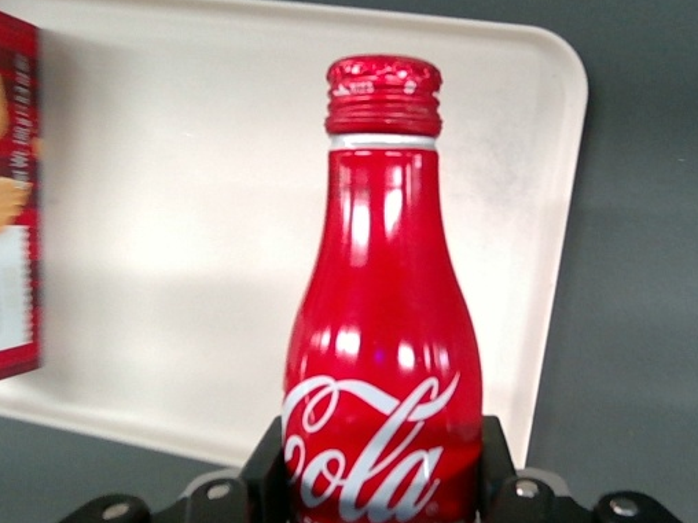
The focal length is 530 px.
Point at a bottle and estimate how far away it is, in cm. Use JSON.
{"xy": [384, 393], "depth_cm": 11.1}
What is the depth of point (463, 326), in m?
0.123
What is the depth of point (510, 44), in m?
0.294
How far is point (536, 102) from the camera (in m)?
0.293
